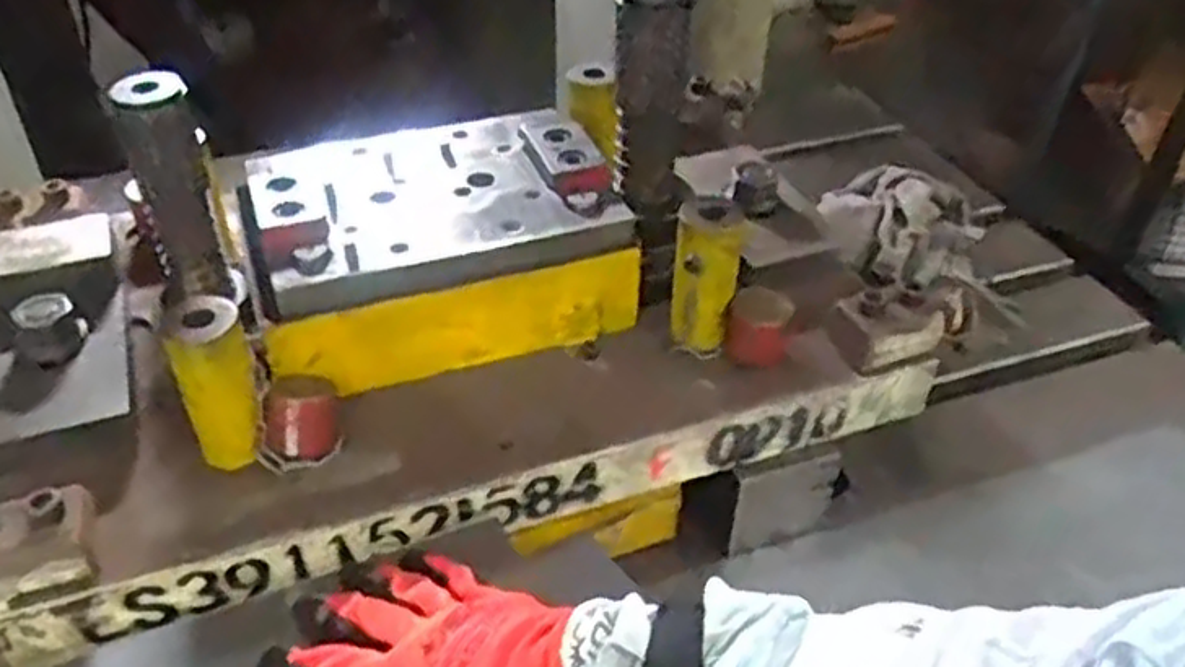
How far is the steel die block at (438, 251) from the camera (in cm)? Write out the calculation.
Opposite edges: (254, 284), (632, 213)
True size ≈ 25.5 cm
Size in the image = √((632 − 254)² + (284 − 213)²) = 385 px
Focal length ≈ 1010 px
Depth = focal length × true size ÷ size in the image = 1010 × 25.5 ÷ 385 = 66.9 cm
